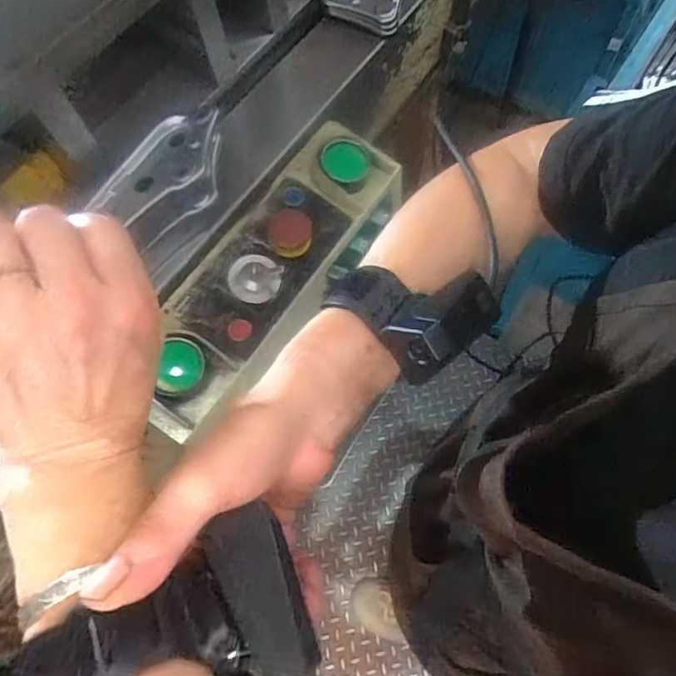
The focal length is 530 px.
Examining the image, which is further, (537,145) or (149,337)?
(537,145)

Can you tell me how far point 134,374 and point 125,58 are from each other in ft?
2.21

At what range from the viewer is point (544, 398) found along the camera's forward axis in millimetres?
330

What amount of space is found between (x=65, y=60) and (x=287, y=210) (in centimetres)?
30.6

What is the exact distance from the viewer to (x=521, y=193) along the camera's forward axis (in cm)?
32.8

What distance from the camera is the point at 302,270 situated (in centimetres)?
73.1

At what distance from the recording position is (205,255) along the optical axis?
28.76 inches

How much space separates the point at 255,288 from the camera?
0.71 meters

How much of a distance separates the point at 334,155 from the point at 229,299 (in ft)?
0.83

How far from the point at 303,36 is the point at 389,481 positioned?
735 mm

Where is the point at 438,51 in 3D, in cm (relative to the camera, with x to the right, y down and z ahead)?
(19.7, -56.4, 101.7)

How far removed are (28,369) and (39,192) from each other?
1.915ft

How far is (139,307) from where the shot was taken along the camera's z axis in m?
0.23

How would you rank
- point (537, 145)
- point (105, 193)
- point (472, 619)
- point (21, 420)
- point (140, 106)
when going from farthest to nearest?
point (140, 106), point (105, 193), point (472, 619), point (537, 145), point (21, 420)

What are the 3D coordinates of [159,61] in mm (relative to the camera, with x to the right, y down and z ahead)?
(-253, -393, 753)

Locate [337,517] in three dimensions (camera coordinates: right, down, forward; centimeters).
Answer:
(0.0, 17.3, 52.4)

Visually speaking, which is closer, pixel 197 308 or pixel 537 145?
pixel 537 145

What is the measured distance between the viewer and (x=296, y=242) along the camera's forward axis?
0.73 metres

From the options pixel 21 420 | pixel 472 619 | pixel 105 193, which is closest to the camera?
pixel 21 420

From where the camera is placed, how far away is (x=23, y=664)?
0.20 metres

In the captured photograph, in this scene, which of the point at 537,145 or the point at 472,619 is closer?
the point at 537,145

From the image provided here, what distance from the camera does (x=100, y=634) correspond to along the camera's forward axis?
195 mm

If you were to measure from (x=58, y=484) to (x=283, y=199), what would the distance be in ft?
1.91
